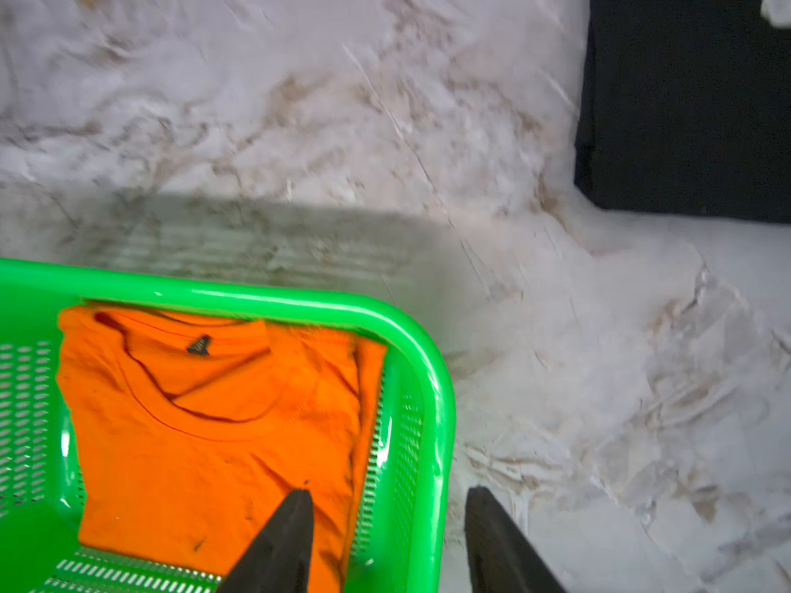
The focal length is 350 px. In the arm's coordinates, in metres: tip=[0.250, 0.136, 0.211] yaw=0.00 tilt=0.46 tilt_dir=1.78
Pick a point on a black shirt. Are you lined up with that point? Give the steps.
Black shirt: at (734, 106)
Going straight down, the gripper lands at: (412, 392)
Error right in the picture: about 0.231 m
Error up in the picture: about 0.186 m
Picture right, in the arm's axes = (cos(yaw), sin(yaw)) = (cos(0.00), sin(0.00)) = (1.000, 0.000)
Picture up, in the arm's axes = (-sin(yaw), cos(yaw)) = (0.000, 1.000)
Move = error right * picture right + error up * picture up = 0.231 * (1.000, 0.000) + 0.186 * (0.000, 1.000) = (0.231, 0.186) m
New position = tip + move = (0.250, 0.136) + (0.231, 0.186) = (0.481, 0.322) m
Distance to move = sqrt(0.231^2 + 0.186^2) = 0.297 m
Lined up (within 0.02 m)? 0.297 >= 0.02, so no
